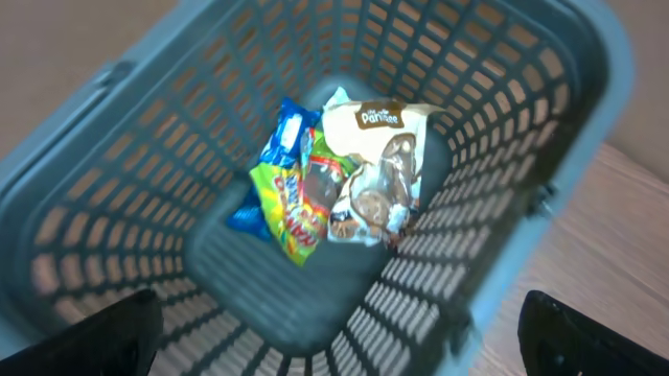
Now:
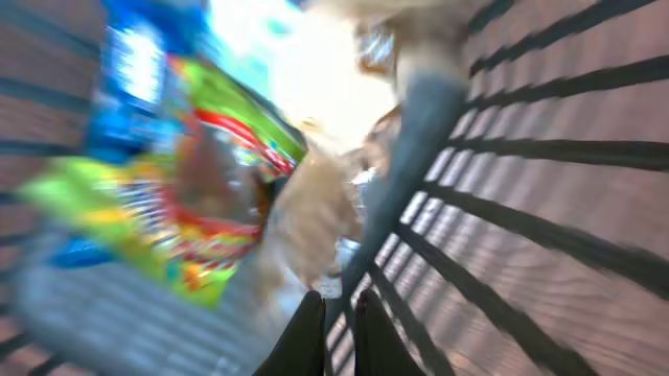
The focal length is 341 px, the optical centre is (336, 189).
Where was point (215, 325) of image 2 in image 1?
[302, 279]
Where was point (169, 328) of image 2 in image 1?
[272, 278]
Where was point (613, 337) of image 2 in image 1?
hidden
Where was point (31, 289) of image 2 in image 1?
[199, 239]
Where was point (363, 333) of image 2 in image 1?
on the gripper
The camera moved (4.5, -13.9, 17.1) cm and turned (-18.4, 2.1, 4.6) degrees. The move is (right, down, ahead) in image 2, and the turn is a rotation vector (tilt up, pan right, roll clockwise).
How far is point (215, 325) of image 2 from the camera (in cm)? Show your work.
In image 1: (302, 279)
Lens distortion: small
Corrected for the turn = (302, 279) rotated by (18.4, -2.1, -4.6) degrees = (293, 171)
Shift in y = 171 − 325 = -154 px
Pixels from centre = 171 − 189 = -18 px
Depth = (focal length × move down − pixels from centre × move ahead) ÷ shift = (341 × (-13.9) − (-18) × 17.1) ÷ (-154) = (-4739.9 − (-307.8)) ÷ (-154) = -4432.1 ÷ (-154) = 28.8 cm
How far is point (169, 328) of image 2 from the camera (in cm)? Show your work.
In image 1: (272, 278)
Lens distortion: small
Corrected for the turn = (272, 278) rotated by (18.4, -2.1, -4.6) degrees = (264, 172)
Shift in y = 172 − 328 = -156 px
Pixels from centre = 172 − 189 = -17 px
Depth = (focal length × move down − pixels from centre × move ahead) ÷ shift = (341 × (-13.9) − (-17) × 17.1) ÷ (-156) = (-4739.9 − (-290.7)) ÷ (-156) = -4449.2 ÷ (-156) = 28.5 cm
